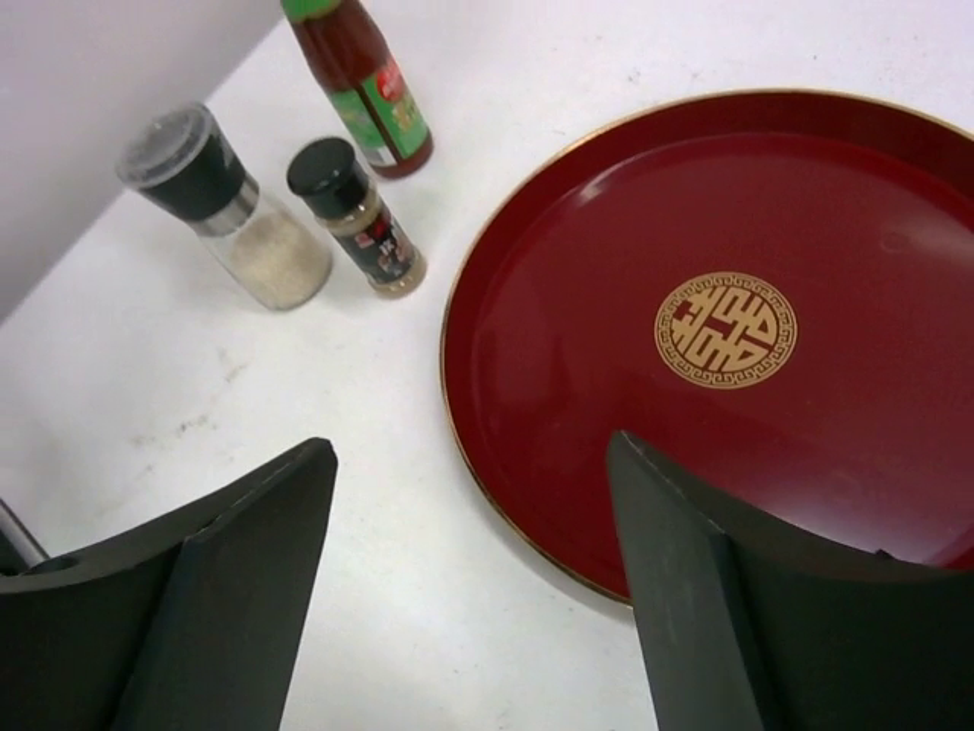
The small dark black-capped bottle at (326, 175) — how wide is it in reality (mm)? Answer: 34mm
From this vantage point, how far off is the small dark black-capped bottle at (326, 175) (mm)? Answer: 316mm
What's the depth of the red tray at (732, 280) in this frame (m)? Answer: 0.325m
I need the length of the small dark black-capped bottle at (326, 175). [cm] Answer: 10.7cm
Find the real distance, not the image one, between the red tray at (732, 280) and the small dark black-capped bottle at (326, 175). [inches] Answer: 8.9in
